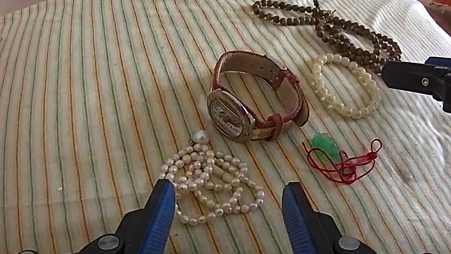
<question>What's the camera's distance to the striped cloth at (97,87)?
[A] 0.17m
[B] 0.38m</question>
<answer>A</answer>
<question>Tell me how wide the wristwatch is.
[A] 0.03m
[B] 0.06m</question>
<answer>B</answer>
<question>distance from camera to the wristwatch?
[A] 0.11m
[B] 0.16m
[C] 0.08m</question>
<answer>B</answer>
